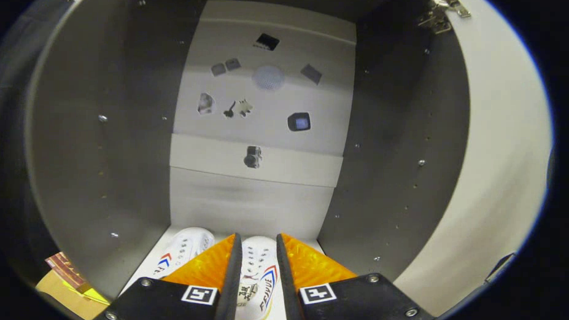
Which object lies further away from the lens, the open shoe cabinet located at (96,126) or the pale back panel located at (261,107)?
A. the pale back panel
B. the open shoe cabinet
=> A. the pale back panel
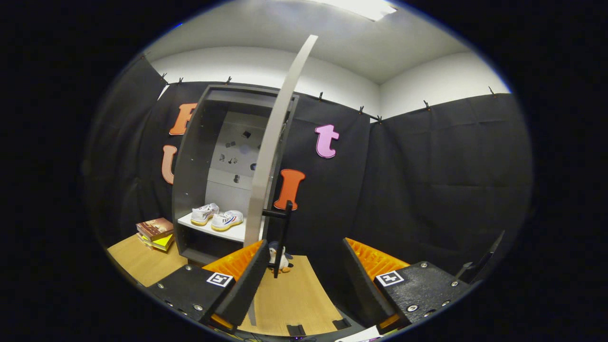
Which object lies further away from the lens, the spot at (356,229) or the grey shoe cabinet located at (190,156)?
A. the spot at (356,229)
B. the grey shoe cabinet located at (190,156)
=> A. the spot at (356,229)
